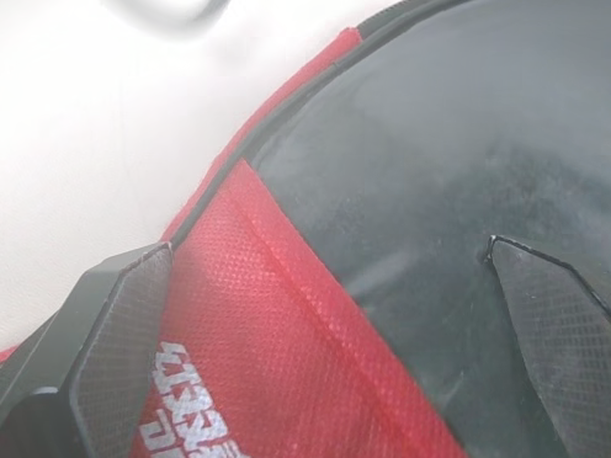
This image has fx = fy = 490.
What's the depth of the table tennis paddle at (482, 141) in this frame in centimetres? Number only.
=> 11.7
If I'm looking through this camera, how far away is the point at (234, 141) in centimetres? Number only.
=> 11.5
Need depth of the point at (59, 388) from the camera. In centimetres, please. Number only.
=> 5.7
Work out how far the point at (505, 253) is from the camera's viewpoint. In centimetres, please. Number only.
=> 9.3
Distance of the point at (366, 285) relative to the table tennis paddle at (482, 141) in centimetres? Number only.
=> 4.5
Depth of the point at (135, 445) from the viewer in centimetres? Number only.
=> 8.5
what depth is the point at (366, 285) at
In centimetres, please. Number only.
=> 10.5
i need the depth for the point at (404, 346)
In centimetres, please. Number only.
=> 9.9
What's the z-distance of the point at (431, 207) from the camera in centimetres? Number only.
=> 11.1
